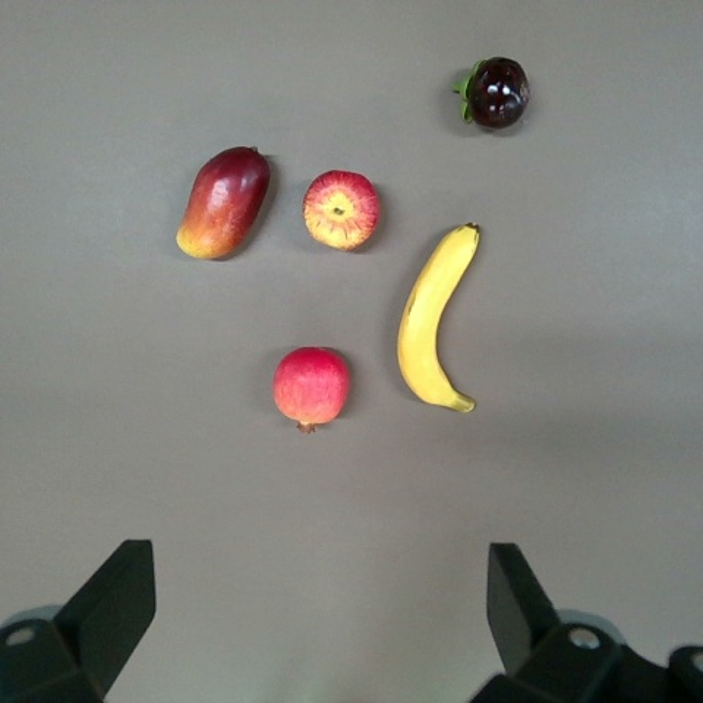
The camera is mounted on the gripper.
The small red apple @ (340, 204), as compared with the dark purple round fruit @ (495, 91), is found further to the left in the image.
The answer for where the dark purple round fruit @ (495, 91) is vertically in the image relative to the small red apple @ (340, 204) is up.
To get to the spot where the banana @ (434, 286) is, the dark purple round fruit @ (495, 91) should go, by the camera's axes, 4.9 cm to the left, 17.0 cm down and 4.7 cm forward.
